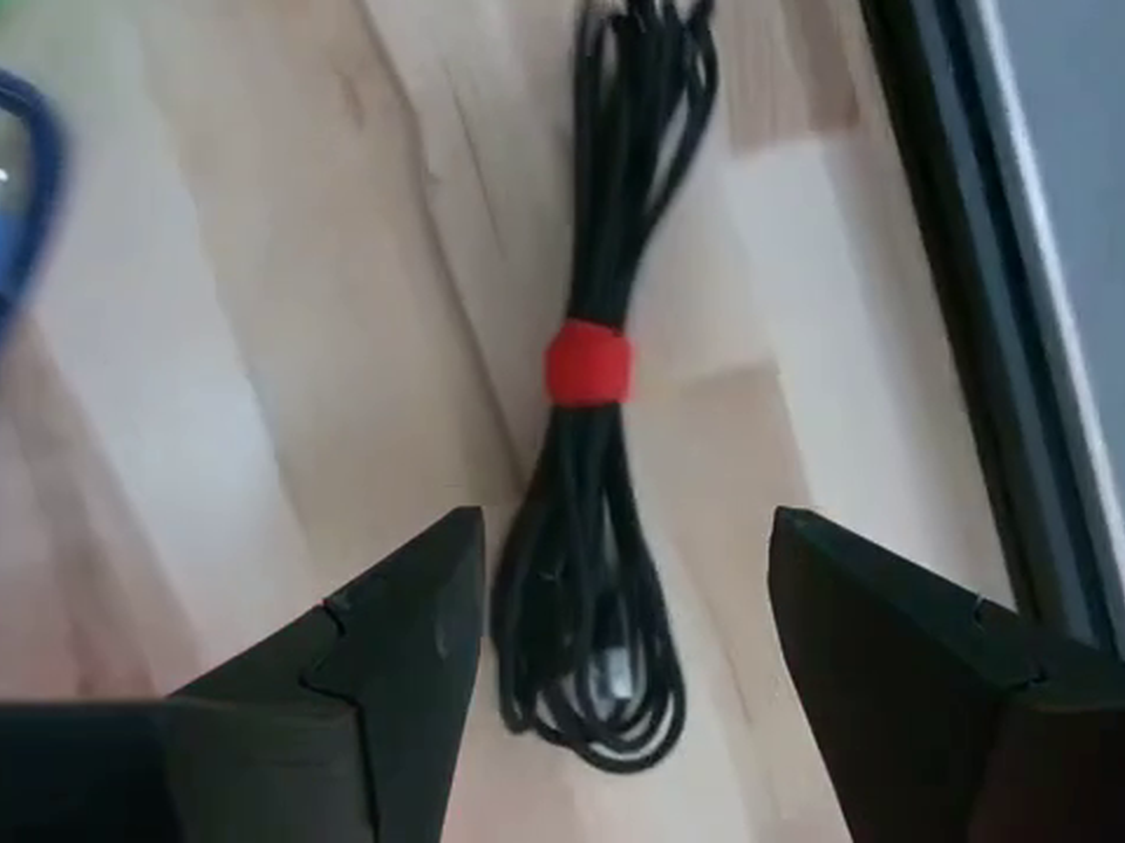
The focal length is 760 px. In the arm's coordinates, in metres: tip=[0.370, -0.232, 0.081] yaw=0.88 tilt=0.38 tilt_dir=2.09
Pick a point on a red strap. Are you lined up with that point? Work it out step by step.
Red strap: pixel (587, 361)
Going straight down, the gripper lands at: (571, 495)
Error right in the image ≈ 0.004 m
Error up in the image ≈ 0.032 m
Image right, in the arm's axes = (cos(yaw), sin(yaw)) = (cos(0.88), sin(0.88)) = (0.637, 0.771)
Image up, in the arm's axes = (-sin(yaw), cos(yaw)) = (-0.771, 0.637)
Move = error right · image right + error up · image up = 0.004 · (0.637, 0.771) + 0.032 · (-0.771, 0.637) = (-0.022, 0.023) m
Goal = tip + move = (0.370, -0.232) + (-0.022, 0.023) = (0.348, -0.209) m
Length of the move = √((-0.022)² + 0.023²) = 0.032 m
Lined up (within 0.02 m)? 0.032 ≥ 0.02, so no
